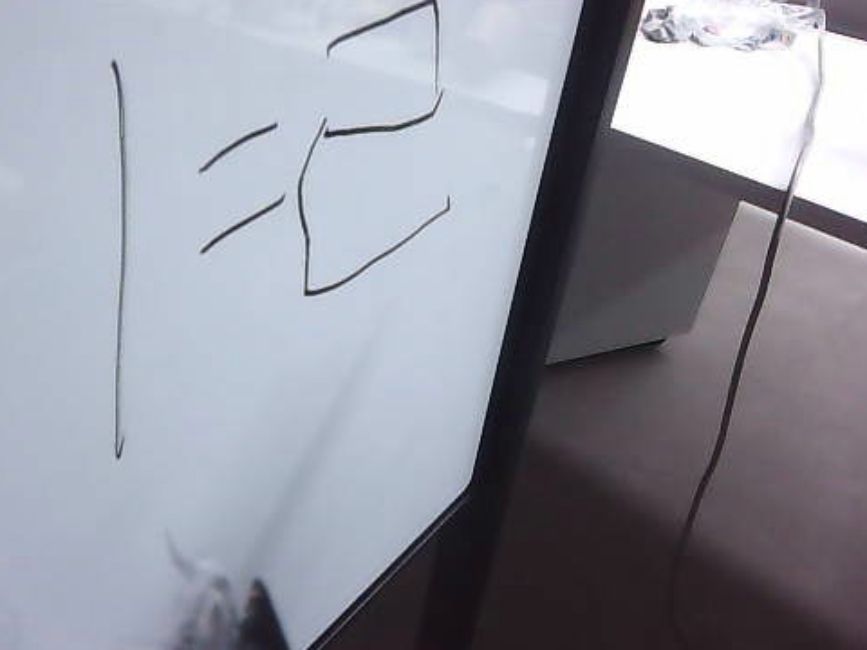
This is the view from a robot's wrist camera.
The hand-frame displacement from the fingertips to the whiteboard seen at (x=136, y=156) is 1.5 inches left, 0.1 inches up and 5.6 inches forward.
